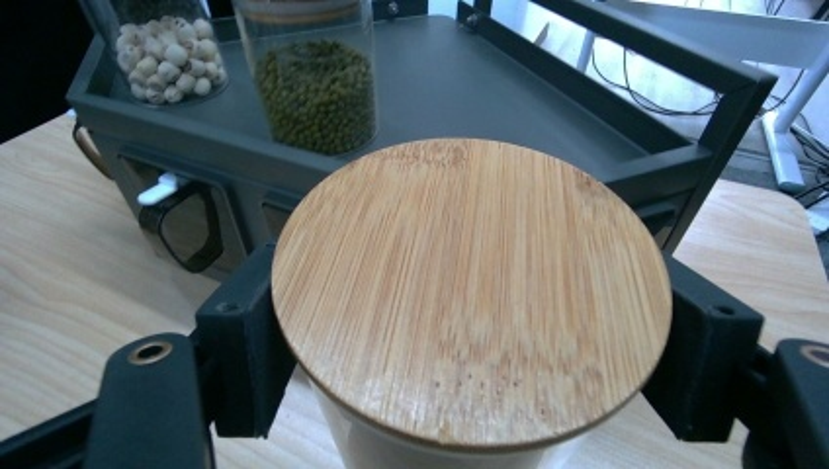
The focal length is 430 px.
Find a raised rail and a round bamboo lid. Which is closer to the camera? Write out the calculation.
Raised rail: at (654, 43), depth ~ 21.4 cm
Round bamboo lid: at (470, 294), depth ~ 7.0 cm
Depths: 7.0 < 21.4
Answer: round bamboo lid
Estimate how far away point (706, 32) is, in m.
1.477
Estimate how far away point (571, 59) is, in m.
2.035
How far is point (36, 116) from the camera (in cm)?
102.4
